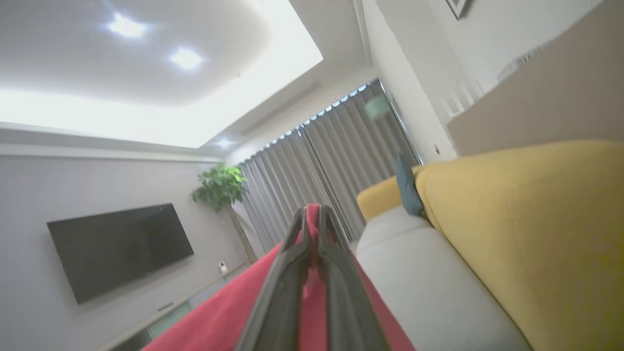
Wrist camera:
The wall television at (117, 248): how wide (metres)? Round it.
0.72

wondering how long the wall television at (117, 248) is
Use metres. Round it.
1.21

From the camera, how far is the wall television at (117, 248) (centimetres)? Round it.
226

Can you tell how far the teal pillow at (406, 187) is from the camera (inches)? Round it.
71

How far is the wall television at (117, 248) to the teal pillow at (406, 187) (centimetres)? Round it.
268

